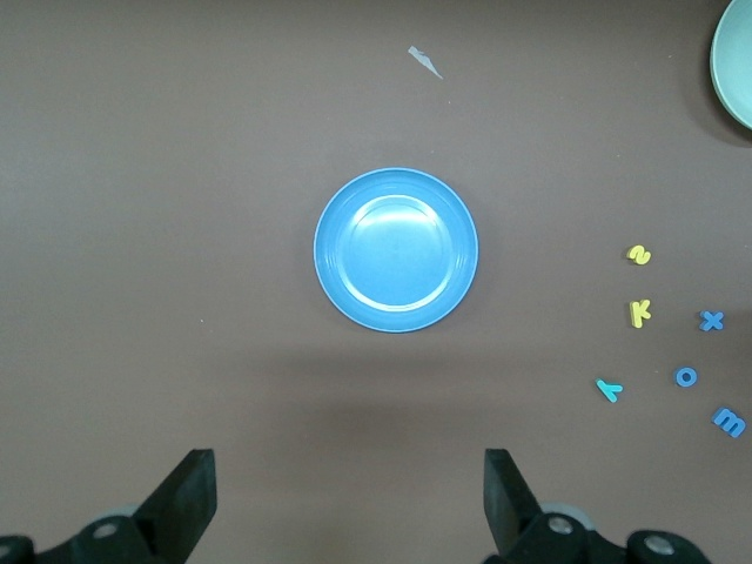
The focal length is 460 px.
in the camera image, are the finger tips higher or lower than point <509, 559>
Higher.
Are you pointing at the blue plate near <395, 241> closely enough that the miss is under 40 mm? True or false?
False.
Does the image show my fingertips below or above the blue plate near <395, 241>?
Below.
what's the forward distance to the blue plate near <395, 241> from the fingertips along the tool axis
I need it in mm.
406 mm.
